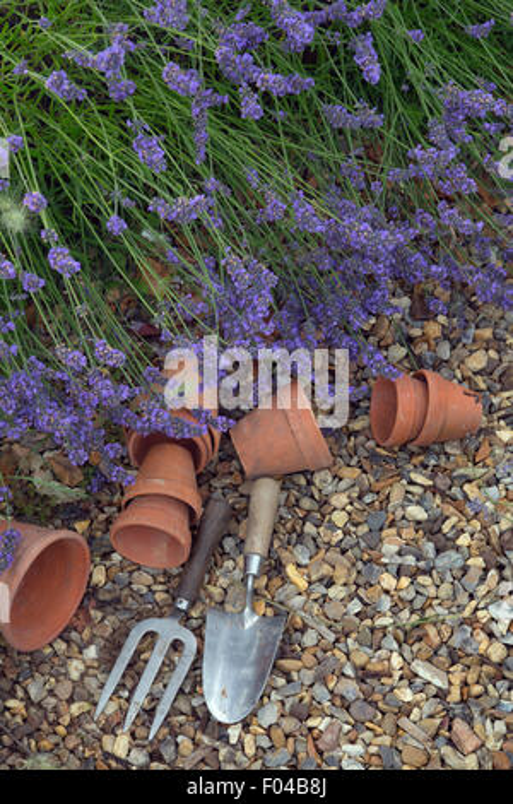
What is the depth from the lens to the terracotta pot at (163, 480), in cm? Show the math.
Edges: (124, 497), (201, 497)
Real size across the view ~ 18.7 cm
Apparent size = 201 - 124 = 77 px
Focal length ~ 1000 px
Depth = focal length * real size / apparent size = 1000 * 18.7 / 77 = 242.9 cm
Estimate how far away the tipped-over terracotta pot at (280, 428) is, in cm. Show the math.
Edges: (291, 384), (328, 467)
Real size across the view ~ 23.2 cm
Apparent size = sqrt((328 - 291)**2 + (467 - 384)**2) = 91 px
Depth = focal length * real size / apparent size = 1000 * 23.2 / 91 = 254.9 cm
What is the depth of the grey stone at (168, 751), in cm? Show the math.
Edges: (165, 738), (173, 762)
Real size across the view ~ 5.7 cm
Apparent size = sqrt((173 - 165)**2 + (762 - 738)**2) = 25 px
Depth = focal length * real size / apparent size = 1000 * 5.7 / 25 = 228.0 cm
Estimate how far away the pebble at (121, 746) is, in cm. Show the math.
Edges: (124, 733), (120, 759)
Real size across the view ~ 5.9 cm
Apparent size = sqrt((124 - 120)**2 + (759 - 733)**2) = 26 px
Depth = focal length * real size / apparent size = 1000 * 5.9 / 26 = 226.9 cm
